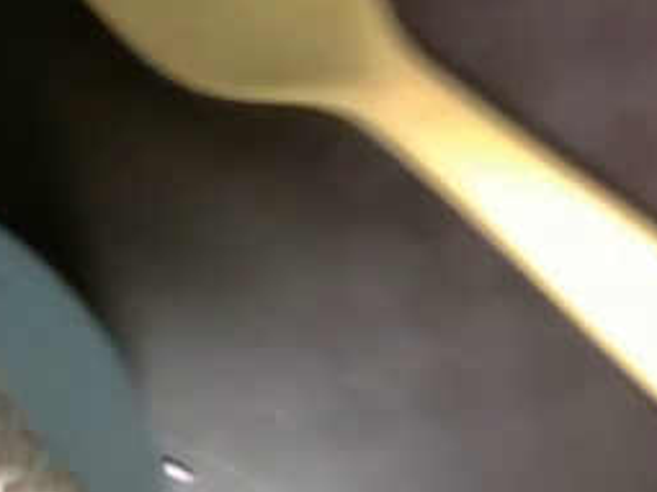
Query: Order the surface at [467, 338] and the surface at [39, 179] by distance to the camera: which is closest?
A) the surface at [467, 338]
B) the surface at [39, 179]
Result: B
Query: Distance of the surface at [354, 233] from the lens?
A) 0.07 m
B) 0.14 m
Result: B
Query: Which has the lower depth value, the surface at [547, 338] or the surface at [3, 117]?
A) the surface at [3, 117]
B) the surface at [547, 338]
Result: A
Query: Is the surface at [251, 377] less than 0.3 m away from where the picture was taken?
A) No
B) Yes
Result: B
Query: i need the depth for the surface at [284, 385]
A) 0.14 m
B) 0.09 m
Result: A
